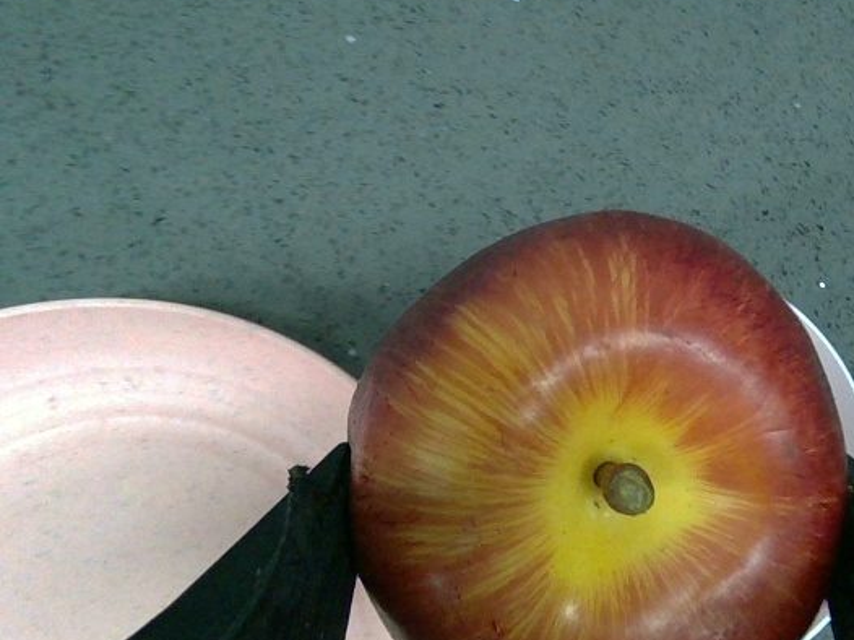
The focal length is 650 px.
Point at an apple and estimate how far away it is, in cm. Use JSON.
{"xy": [601, 478], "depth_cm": 8.0}
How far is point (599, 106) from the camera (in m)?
0.273
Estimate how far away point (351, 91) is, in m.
0.255
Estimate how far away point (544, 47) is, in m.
0.277
